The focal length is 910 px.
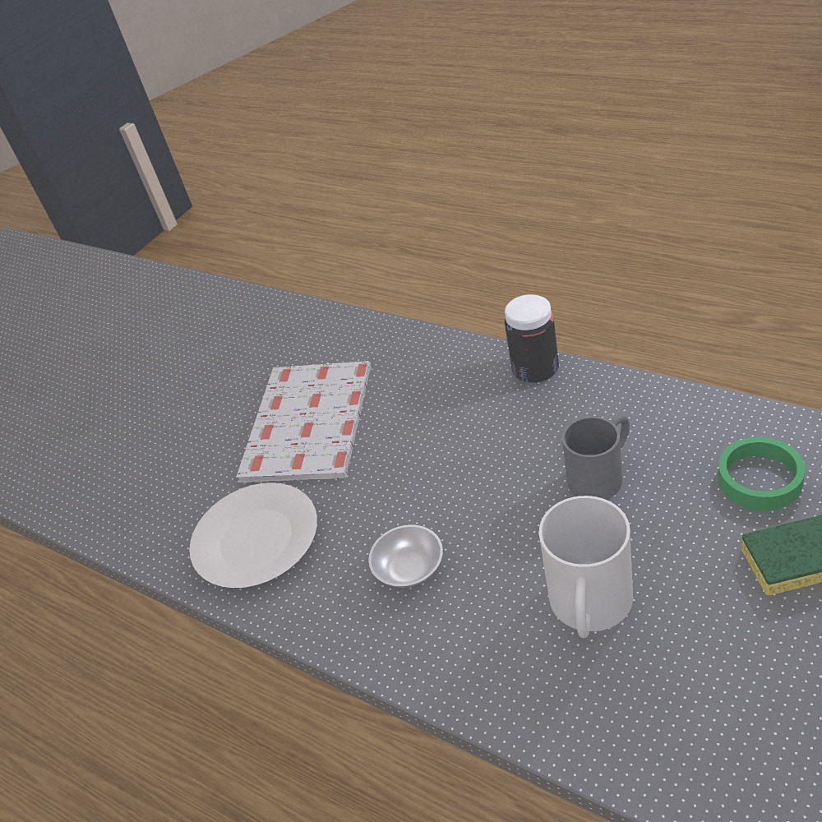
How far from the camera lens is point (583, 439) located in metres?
1.099

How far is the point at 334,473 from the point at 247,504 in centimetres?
11.9

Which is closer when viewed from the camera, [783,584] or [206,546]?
[783,584]

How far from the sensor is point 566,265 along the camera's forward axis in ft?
8.742

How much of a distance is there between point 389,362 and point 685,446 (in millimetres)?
449

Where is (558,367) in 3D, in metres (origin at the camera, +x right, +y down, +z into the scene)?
(0.204, -0.061, 1.257)

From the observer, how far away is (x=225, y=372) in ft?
4.610

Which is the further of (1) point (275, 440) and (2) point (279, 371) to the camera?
(2) point (279, 371)

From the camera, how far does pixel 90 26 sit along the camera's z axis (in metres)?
2.835

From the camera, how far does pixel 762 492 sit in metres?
1.017

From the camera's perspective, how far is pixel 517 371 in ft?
4.088

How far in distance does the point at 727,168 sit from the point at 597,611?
7.576 feet

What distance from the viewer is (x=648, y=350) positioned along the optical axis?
7.656 feet

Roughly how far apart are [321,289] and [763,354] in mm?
1305

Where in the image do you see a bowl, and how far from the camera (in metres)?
(405, 556), 1.076 metres

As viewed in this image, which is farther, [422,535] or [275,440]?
[275,440]

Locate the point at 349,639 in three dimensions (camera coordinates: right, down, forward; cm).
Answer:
(-6.8, 25.4, 101.2)

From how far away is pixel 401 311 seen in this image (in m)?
2.657
